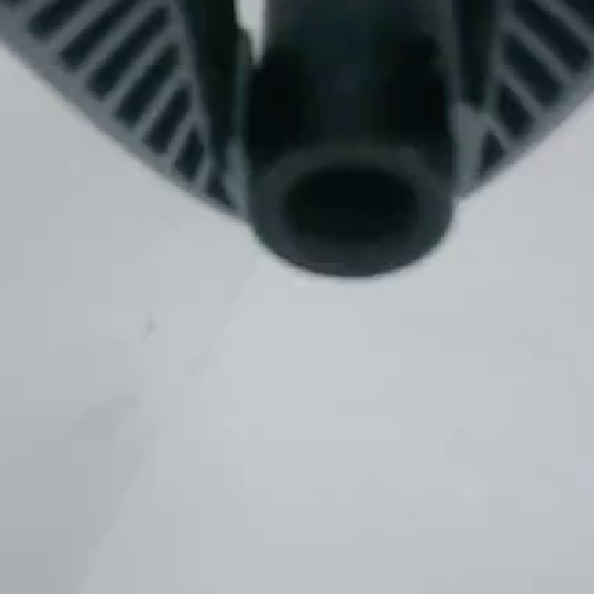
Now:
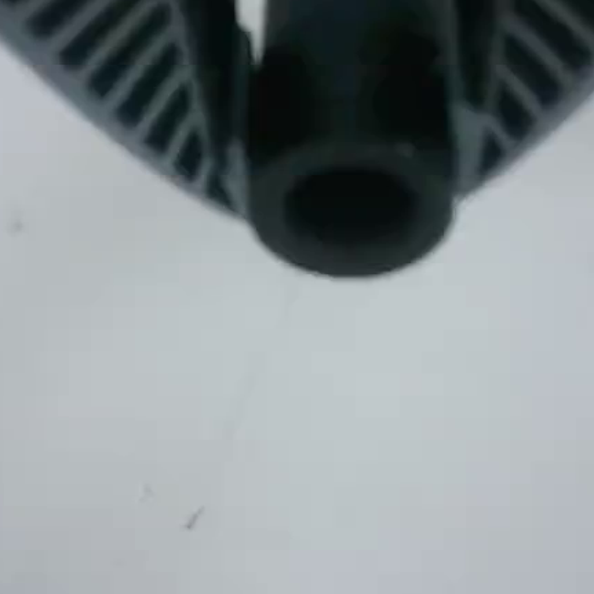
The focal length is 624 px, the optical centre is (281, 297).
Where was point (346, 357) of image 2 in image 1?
[313, 429]
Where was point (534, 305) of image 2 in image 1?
[552, 398]
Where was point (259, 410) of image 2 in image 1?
[210, 469]
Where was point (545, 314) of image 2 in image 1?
[565, 409]
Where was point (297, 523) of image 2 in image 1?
[252, 572]
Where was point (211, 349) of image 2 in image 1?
[152, 405]
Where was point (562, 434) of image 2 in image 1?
[566, 528]
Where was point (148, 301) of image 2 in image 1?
[74, 350]
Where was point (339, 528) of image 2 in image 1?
[299, 582]
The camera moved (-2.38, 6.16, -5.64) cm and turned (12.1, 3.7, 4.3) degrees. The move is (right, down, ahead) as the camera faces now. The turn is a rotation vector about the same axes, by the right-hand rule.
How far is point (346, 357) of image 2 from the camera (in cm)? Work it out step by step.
Same point in image 1: (313, 429)
Lens distortion: small
With the camera's turn undone = (313, 429) rotated by (-12.1, -3.7, -4.3) degrees = (289, 573)
Parallax in y = 573 - 357 = 216 px
Pixels from centre = 573 - 297 = 276 px
Depth = (focal length * move down - pixels from centre * move ahead) / parallax = (624 * 6.16 - 276 * (-5.64)) / 216 = (3843.84 - (-1556.64)) / 216 = 5400.48 / 216 = 25.0 cm
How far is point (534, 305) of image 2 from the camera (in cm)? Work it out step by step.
Same point in image 1: (552, 398)
Lens distortion: small
With the camera's turn undone = (552, 398) rotated by (-12.1, -3.7, -4.3) degrees = (530, 515)
Parallax in y = 515 - 305 = 210 px
Pixels from centre = 515 - 297 = 218 px
Depth = (focal length * move down - pixels from centre * move ahead) / parallax = (624 * 6.16 - 218 * (-5.64)) / 210 = (3843.84 - (-1229.52)) / 210 = 5073.36 / 210 = 24.2 cm
